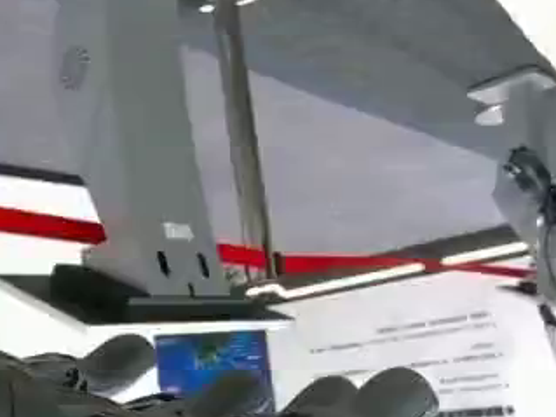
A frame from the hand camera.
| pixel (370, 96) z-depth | 307cm. |
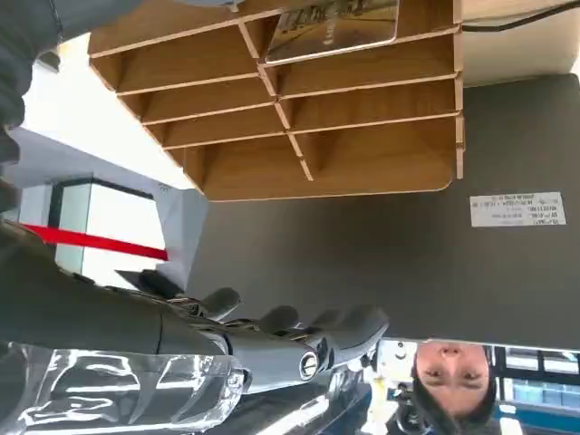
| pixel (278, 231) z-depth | 39cm. |
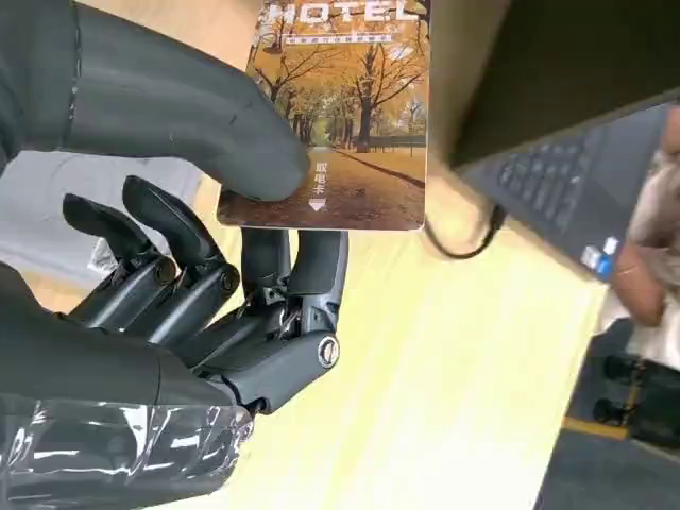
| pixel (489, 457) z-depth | 44cm. |
